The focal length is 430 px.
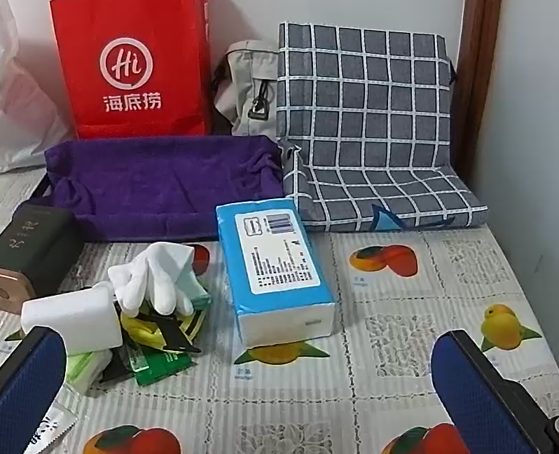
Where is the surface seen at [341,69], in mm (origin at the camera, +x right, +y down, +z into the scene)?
(91, -226, 589)

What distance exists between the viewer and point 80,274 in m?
0.46

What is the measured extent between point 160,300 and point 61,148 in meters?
0.40

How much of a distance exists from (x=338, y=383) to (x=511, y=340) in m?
0.20

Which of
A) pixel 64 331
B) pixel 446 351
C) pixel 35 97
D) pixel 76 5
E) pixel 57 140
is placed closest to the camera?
pixel 446 351

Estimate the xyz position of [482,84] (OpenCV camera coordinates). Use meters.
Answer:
(0.392, -0.265, 0.727)

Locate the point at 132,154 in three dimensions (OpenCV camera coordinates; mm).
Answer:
(-233, -114, 652)

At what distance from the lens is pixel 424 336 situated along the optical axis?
41.8 centimetres

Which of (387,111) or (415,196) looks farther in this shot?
(387,111)

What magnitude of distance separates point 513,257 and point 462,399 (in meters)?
0.70

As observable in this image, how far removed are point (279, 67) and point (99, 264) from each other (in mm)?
363

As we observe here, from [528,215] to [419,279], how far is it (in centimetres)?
31.1

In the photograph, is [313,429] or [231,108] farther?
[231,108]

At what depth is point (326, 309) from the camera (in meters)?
0.39

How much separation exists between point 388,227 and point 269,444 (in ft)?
1.02

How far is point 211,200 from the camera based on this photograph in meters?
0.57

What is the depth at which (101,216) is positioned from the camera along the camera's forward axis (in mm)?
496

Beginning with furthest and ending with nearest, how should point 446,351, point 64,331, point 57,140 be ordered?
point 57,140 > point 64,331 > point 446,351

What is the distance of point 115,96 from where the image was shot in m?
0.63

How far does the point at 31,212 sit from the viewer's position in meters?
0.45

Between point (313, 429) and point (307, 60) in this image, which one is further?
point (307, 60)

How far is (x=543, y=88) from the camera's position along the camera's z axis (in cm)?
56.1

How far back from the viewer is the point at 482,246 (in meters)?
0.53
